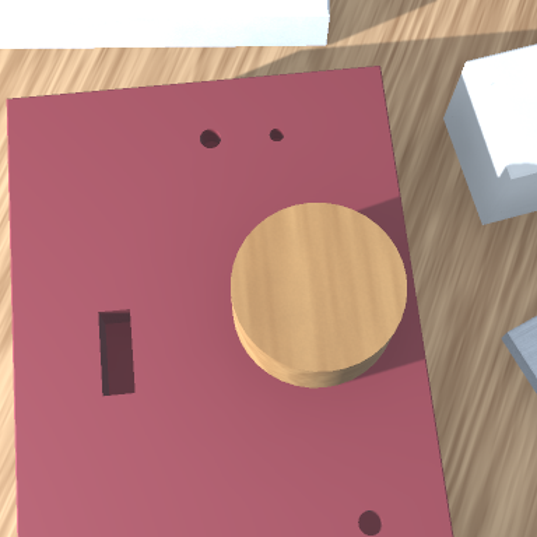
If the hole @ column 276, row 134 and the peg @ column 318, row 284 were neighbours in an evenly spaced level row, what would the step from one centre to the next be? 60 millimetres
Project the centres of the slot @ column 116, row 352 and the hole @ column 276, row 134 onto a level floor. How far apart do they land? 89 millimetres
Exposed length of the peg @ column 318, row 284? 24 millimetres
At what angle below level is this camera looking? 72°
